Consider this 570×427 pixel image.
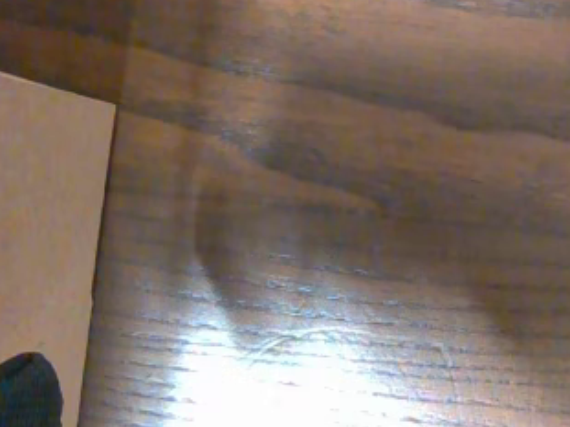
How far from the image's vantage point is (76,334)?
145mm

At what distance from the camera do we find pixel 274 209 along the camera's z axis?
0.456 ft

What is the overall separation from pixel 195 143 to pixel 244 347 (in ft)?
0.16

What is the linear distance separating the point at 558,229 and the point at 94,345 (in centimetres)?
11.2

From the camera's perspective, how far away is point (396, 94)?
0.13 meters

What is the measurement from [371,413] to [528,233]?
5.4 centimetres

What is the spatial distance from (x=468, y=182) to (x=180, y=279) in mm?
71

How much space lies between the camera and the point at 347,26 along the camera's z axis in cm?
13.4

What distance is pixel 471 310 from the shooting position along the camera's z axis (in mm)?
131

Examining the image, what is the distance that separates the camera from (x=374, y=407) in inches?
5.39

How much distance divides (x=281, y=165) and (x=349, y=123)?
0.060 ft

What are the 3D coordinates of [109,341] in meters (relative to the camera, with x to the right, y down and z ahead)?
(-0.041, 0.030, 0.146)

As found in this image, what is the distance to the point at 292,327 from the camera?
142 mm

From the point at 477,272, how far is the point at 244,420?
6.5 centimetres

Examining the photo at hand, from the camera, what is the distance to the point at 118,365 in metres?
0.15

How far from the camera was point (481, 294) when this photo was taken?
0.13 m

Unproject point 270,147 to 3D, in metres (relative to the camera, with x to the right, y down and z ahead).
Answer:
(-0.003, -0.015, 0.138)

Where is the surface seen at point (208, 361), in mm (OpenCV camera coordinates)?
(-18, 35, 146)
